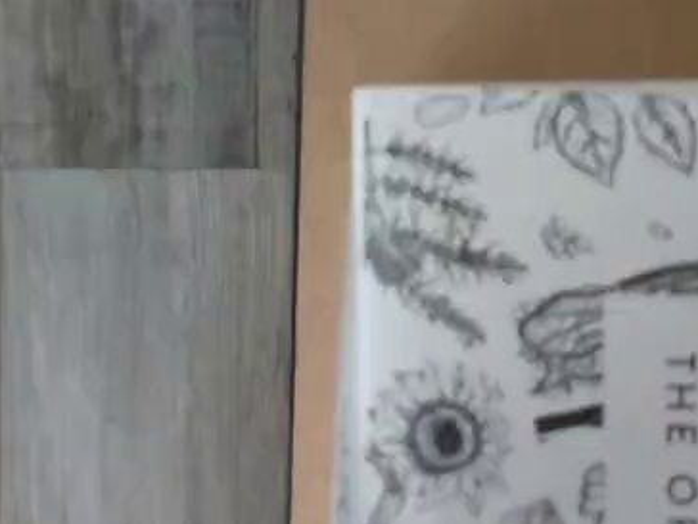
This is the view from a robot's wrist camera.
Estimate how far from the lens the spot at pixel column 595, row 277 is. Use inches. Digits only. 4.5
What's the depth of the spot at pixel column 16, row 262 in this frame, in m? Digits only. 0.370
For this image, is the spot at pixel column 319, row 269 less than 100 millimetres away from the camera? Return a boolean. false
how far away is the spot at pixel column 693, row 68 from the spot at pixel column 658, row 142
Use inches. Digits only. 7.6
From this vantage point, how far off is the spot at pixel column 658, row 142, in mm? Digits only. 114
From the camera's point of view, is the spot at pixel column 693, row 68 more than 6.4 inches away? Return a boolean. true
